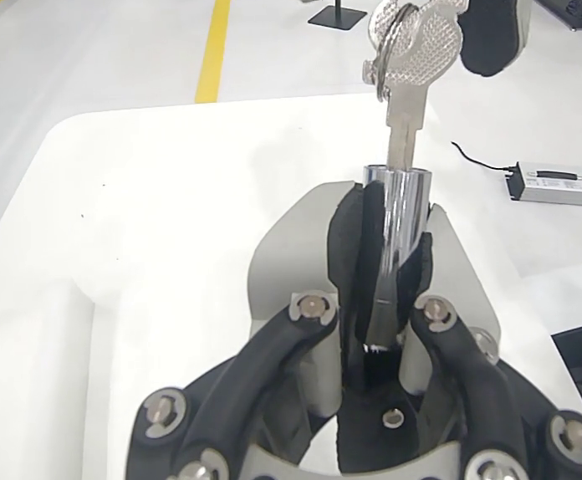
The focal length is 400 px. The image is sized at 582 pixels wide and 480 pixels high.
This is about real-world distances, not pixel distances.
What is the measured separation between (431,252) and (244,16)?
271.3 cm

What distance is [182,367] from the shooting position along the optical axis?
1.284ft

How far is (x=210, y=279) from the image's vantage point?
17.70 inches

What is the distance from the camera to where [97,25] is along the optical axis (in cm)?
246.5

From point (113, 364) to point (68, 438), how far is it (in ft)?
0.23

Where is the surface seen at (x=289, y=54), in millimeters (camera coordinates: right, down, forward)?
(-12, -980, 2082)

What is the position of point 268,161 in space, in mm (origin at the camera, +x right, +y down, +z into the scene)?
(-32, -108, 560)

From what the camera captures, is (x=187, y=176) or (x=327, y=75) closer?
(x=187, y=176)

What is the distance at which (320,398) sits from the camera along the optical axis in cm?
9.3

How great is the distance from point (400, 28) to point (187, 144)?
0.54 metres

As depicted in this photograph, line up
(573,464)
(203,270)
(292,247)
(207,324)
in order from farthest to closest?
(203,270), (207,324), (292,247), (573,464)

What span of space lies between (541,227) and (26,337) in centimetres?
135.9

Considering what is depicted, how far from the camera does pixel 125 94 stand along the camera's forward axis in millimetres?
1915

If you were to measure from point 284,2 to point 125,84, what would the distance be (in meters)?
1.22

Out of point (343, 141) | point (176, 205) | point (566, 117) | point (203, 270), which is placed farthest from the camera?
point (566, 117)

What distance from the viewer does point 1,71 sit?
2.17 m

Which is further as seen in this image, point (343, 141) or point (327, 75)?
point (327, 75)

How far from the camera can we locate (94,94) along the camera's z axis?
1929 millimetres

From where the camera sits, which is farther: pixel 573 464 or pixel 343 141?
pixel 343 141

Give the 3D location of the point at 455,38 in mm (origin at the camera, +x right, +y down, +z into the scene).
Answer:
(43, -53, 97)

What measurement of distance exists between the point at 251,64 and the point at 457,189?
5.886 feet

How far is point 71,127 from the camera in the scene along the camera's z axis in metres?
0.65

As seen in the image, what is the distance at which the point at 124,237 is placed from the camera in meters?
0.50
